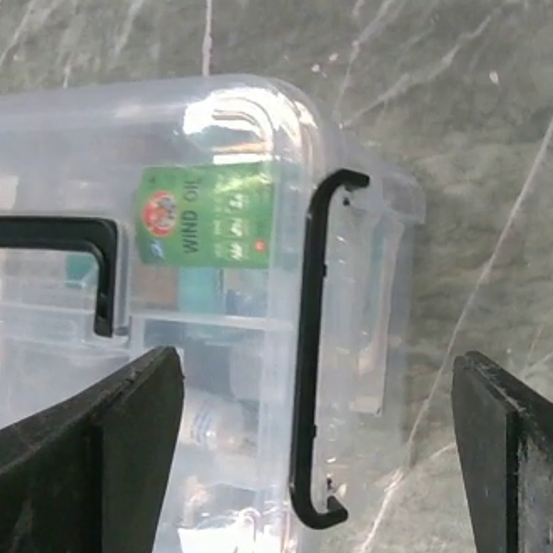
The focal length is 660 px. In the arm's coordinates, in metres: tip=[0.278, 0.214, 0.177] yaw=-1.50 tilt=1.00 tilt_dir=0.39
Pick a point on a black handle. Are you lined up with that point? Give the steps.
Black handle: at (308, 338)
Going straight down, the gripper lands at: (494, 337)
Error right in the picture ≈ -0.026 m
Error up in the picture ≈ 0.003 m
Picture right, in the arm's axes = (cos(yaw), sin(yaw)) = (cos(-1.50), sin(-1.50)) = (0.071, -0.997)
Picture up, in the arm's axes = (-sin(yaw), cos(yaw)) = (0.997, 0.071)
Move = error right × picture right + error up × picture up = -0.026 × (0.071, -0.997) + 0.003 × (0.997, 0.071) = (0.001, 0.026) m
Target = tip + move = (0.278, 0.214) + (0.001, 0.026) = (0.279, 0.240) m
Length of the move = √(0.001² + 0.026²) = 0.026 m
Lined up (within 0.02 m)? 0.026 ≥ 0.02, so no
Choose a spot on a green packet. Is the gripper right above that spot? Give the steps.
Green packet: at (201, 214)
Going straight down, the gripper lands at: (494, 337)
Error right in the picture ≈ -0.065 m
Error up in the picture ≈ 0.042 m
Picture right, in the arm's axes = (cos(yaw), sin(yaw)) = (cos(-1.50), sin(-1.50)) = (0.071, -0.997)
Picture up, in the arm's axes = (-sin(yaw), cos(yaw)) = (0.997, 0.071)
Move = error right × picture right + error up × picture up = -0.065 × (0.071, -0.997) + 0.042 × (0.997, 0.071) = (0.037, 0.068) m
Target = tip + move = (0.278, 0.214) + (0.037, 0.068) = (0.315, 0.282) m
Length of the move = √(0.037² + 0.068²) = 0.077 m
Lined up (within 0.02 m)? 0.077 ≥ 0.02, so no
